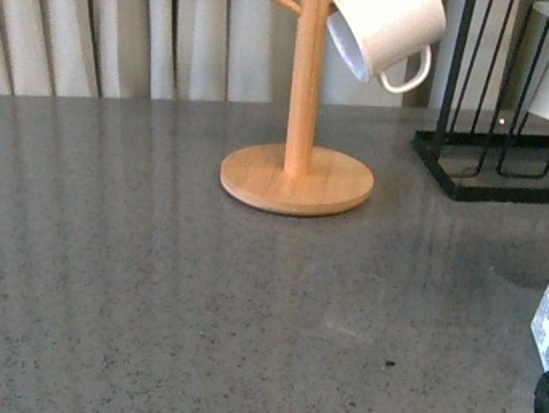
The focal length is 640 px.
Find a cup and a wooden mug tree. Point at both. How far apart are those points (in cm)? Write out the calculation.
Cup: at (387, 20), depth ≈ 46.0 cm
Wooden mug tree: at (296, 177), depth ≈ 53.1 cm
Difference in the image plane ≈ 12.0 cm
Depth difference = 53.1 - 46.0 = 7.1 cm
Total distance = √(difference in the image plane² + depth difference²) = √(12.0² + 7.1²) = 13.9 cm
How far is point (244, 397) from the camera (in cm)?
32.3
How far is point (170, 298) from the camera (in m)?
0.398
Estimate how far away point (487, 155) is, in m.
0.614
